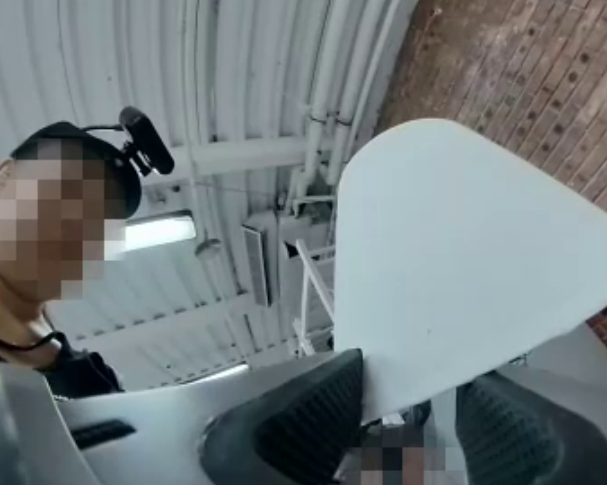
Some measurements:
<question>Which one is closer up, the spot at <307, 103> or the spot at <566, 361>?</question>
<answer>The spot at <566, 361>.</answer>
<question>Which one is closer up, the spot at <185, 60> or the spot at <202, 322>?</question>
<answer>The spot at <185, 60>.</answer>
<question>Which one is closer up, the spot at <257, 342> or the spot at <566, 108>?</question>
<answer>The spot at <566, 108>.</answer>
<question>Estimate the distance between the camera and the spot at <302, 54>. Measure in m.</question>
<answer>1.56 m.</answer>
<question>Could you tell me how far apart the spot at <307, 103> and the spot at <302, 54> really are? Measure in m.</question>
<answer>0.36 m.</answer>
